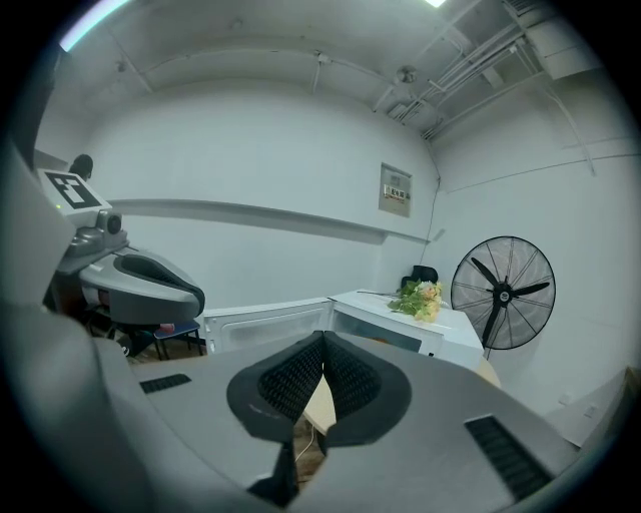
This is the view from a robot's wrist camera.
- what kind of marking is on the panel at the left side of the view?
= it has a blocky black and white square pattern, like a fiducial tag.
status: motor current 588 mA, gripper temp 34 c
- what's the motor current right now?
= 588 mA
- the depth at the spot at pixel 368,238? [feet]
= 5.3
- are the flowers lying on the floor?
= no, they're on top of the white cabinet-like thing.
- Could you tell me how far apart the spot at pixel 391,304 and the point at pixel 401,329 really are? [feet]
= 0.3
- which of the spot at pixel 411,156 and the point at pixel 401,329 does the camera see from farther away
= spot at pixel 411,156
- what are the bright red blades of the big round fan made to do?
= the fan's blades are actually black, not red, and they're there to move air.
